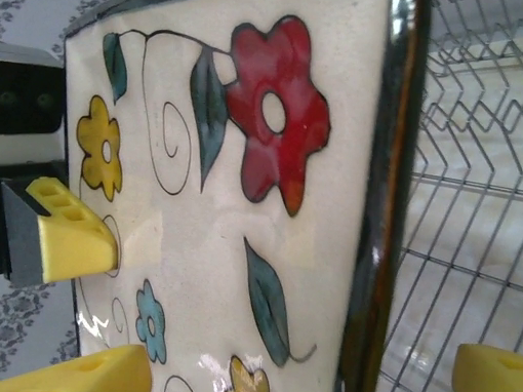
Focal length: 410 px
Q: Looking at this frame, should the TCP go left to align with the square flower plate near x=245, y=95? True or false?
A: true
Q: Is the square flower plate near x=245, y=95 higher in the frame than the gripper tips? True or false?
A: true
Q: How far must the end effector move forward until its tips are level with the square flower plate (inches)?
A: 0.9 inches
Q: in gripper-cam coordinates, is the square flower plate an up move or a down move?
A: up
